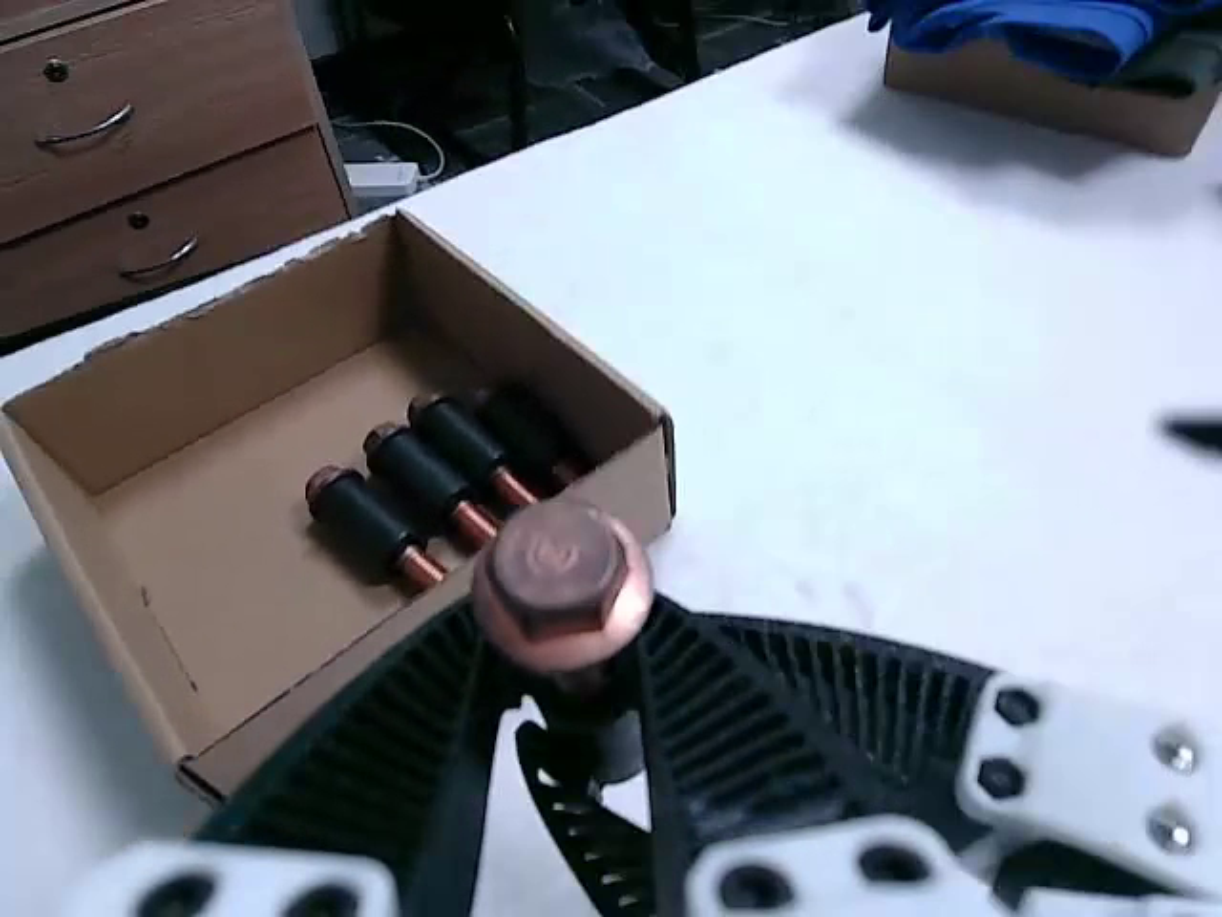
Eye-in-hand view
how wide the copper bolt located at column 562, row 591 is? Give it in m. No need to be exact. ~0.02 meters.
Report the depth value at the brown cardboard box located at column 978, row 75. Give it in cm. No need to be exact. ~40 centimeters.
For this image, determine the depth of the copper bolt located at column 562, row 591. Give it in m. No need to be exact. ~0.11 meters.
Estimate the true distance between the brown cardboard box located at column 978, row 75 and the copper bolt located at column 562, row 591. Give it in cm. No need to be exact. ~39 centimeters.
